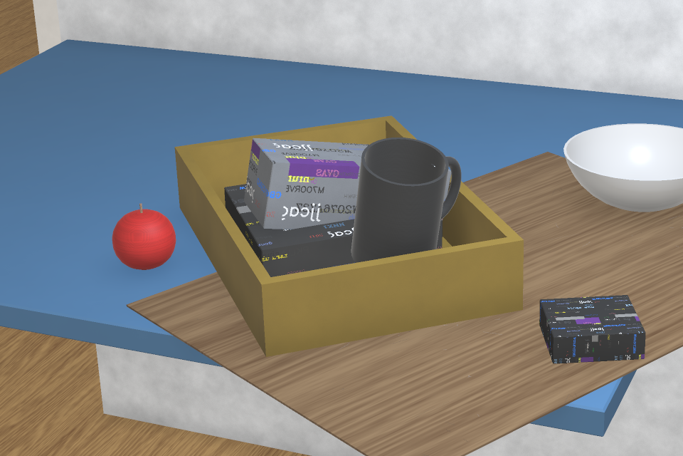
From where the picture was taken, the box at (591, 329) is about 140 centimeters away.
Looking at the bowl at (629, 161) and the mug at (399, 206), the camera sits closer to the mug.
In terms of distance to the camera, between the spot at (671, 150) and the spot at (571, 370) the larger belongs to the spot at (671, 150).
